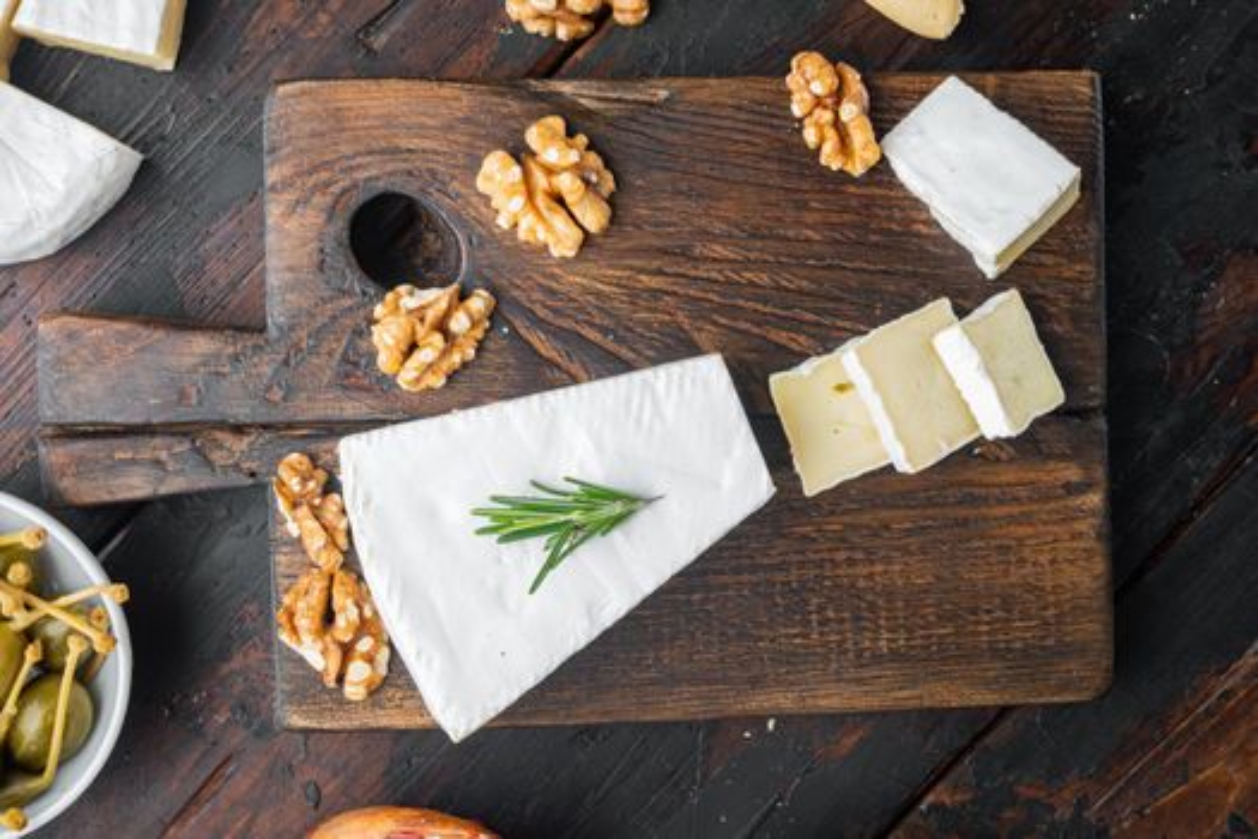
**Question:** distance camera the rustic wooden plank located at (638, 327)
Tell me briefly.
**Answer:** I'd say 699mm.

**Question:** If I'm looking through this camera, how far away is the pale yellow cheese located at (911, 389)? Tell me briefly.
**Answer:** The pale yellow cheese located at (911, 389) sits about 687mm away.

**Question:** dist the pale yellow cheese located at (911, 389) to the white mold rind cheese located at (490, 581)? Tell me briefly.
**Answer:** Just about 146mm.

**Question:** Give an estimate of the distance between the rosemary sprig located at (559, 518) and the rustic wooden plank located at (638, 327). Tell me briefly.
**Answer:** Looks like 72mm.

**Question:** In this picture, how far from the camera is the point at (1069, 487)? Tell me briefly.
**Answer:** Close to 701mm.

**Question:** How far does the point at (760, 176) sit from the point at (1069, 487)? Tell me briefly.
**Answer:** Somewhere around 142mm.

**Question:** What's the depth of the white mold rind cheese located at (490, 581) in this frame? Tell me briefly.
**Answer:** The camera is 678mm from the white mold rind cheese located at (490, 581).

